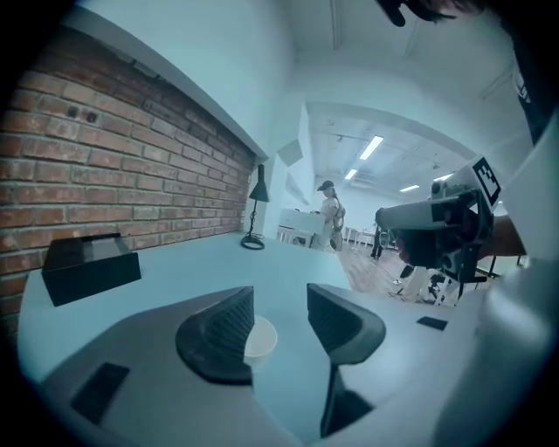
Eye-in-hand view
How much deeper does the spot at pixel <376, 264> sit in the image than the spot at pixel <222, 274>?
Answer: That's about 8.7 feet.
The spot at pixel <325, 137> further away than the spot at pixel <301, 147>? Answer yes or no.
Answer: Yes
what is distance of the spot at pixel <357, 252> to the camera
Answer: Its depth is about 13.5 feet.
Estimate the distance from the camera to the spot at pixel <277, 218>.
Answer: Maybe 4.7 feet.
